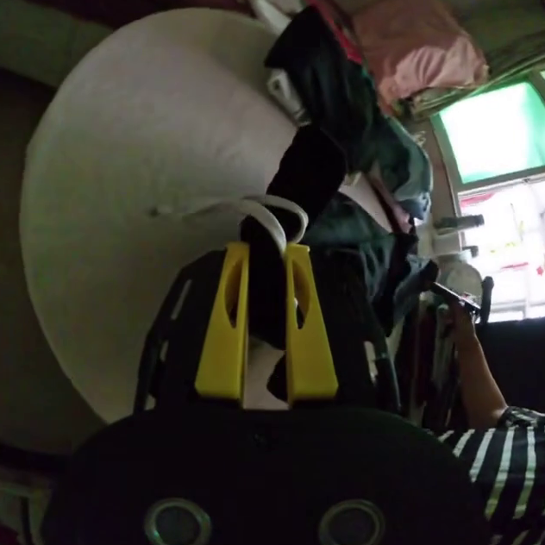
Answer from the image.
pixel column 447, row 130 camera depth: 65 inches.
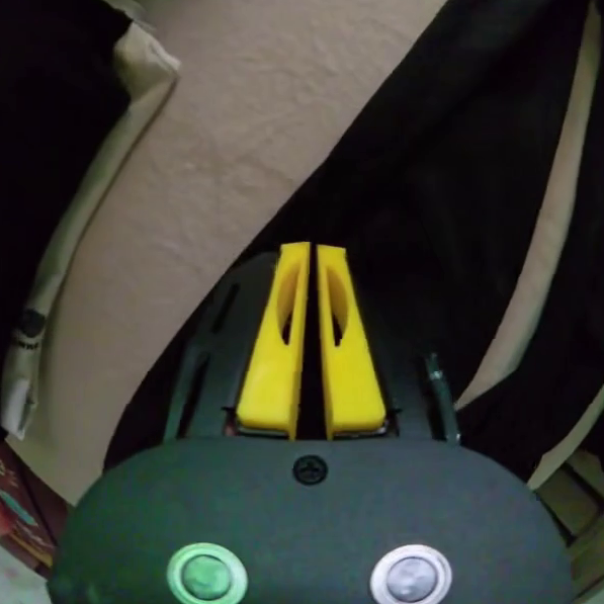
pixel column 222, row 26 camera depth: 7 inches.
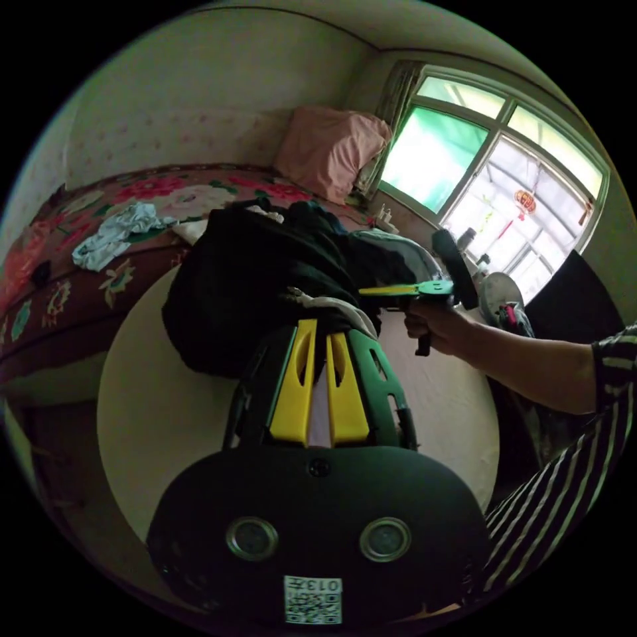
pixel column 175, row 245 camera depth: 20 inches.
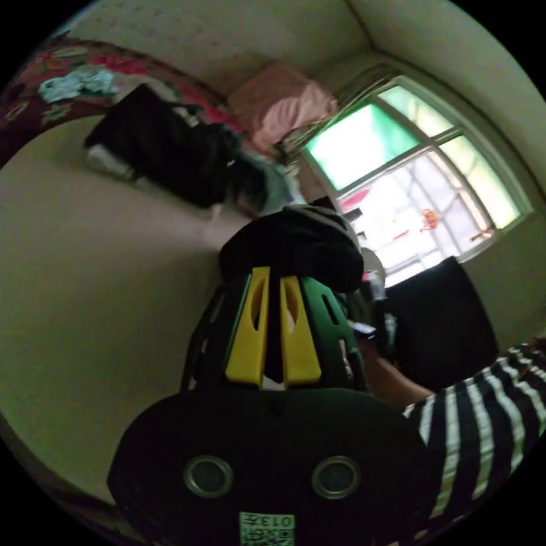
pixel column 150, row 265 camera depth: 13 inches.
